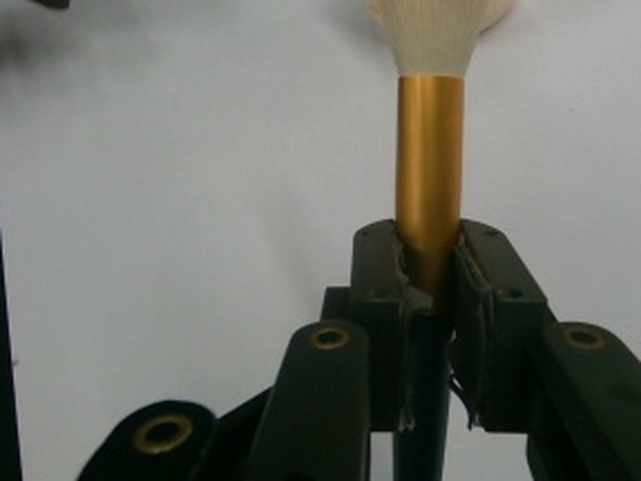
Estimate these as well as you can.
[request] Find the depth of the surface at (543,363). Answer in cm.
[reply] 6.7 centimetres
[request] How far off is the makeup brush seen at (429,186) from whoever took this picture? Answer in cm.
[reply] 9.3 centimetres
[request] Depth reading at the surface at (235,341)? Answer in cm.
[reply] 24.1 centimetres
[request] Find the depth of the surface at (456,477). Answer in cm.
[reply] 18.4 centimetres
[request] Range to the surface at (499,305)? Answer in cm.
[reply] 7.1 centimetres
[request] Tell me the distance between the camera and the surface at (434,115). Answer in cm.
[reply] 9.0 centimetres
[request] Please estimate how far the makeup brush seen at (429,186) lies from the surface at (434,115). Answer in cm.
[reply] 1.4 centimetres
